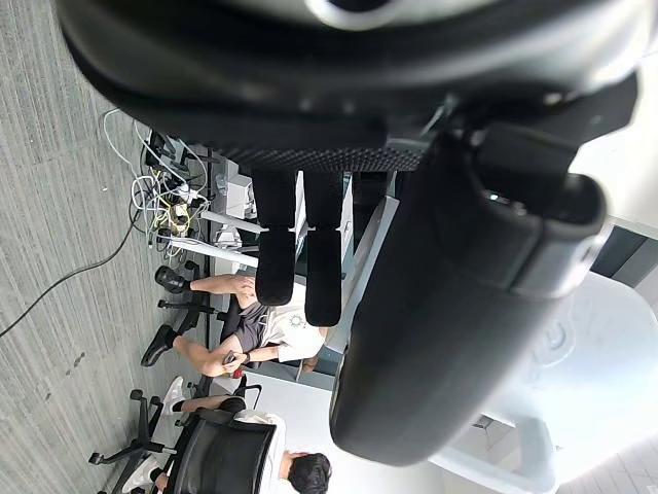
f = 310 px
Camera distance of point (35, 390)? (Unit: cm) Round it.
106 cm
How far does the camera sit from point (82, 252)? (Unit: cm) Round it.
115 cm
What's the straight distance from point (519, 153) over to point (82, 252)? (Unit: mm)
1491 mm
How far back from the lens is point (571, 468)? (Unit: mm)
103 mm
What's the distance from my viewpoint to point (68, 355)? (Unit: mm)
1191 mm
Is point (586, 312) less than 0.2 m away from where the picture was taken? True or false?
true
